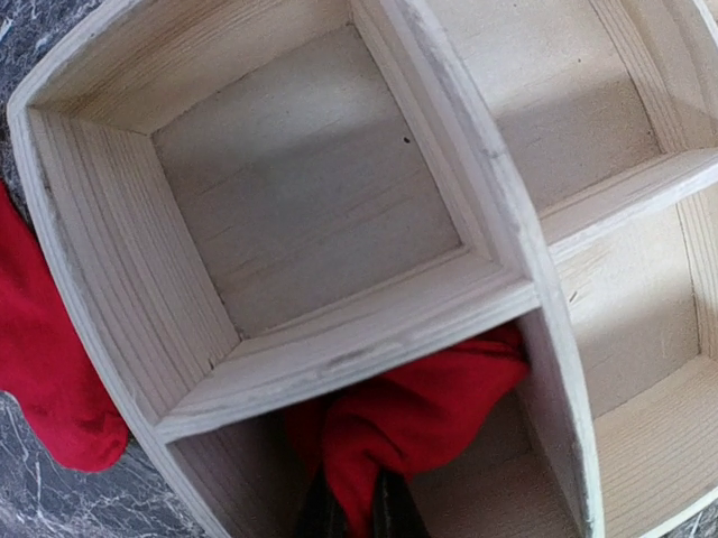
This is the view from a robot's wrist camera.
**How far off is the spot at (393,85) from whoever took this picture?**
around 0.091 meters

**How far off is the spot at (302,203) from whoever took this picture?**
around 0.105 meters

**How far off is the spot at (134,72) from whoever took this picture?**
around 0.070 meters

